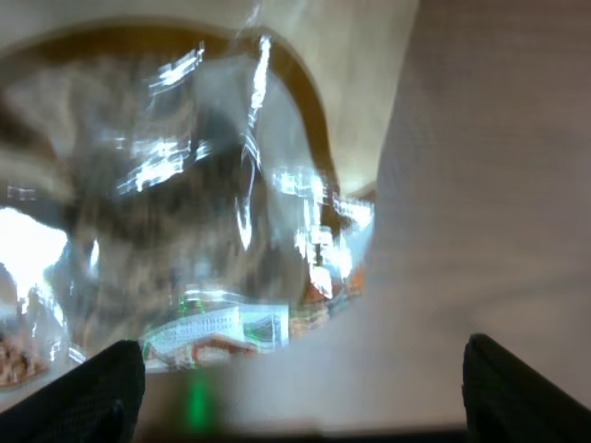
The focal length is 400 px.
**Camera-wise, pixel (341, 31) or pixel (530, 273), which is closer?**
pixel (341, 31)

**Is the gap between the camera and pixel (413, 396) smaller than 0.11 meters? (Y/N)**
N

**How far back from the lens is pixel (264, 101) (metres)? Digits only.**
0.078

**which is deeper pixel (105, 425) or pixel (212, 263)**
pixel (212, 263)

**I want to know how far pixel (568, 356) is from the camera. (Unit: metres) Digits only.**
0.260

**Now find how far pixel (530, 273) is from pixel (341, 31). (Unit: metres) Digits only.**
0.173

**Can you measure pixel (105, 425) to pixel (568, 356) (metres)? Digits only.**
0.283

